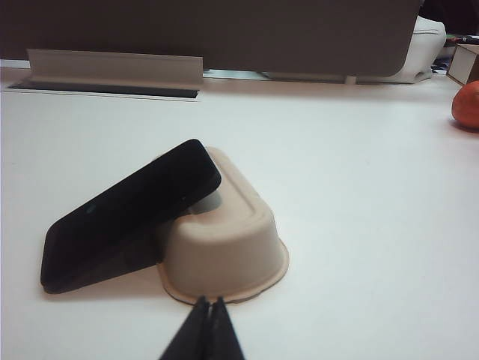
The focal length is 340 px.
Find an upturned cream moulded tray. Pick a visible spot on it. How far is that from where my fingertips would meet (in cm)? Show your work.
Where the fingertips would meet: pixel (211, 311), depth ≈ 9.6 cm
Upturned cream moulded tray: pixel (224, 239), depth ≈ 25.6 cm
Ahead = object depth - fingertip depth = 25.6 - 9.6 = 16.0 cm
Right of the fingertips ≈ -0.6 cm
Down from the fingertips ≈ 0.8 cm
Total distance = sqrt(ahead^2 + right^2 + down^2) = sqrt(16.0^2 + (-0.6)^2 + 0.8^2) = 16.0 cm
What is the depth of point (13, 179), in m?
0.403
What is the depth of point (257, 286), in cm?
27.9
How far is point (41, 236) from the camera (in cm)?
32.2
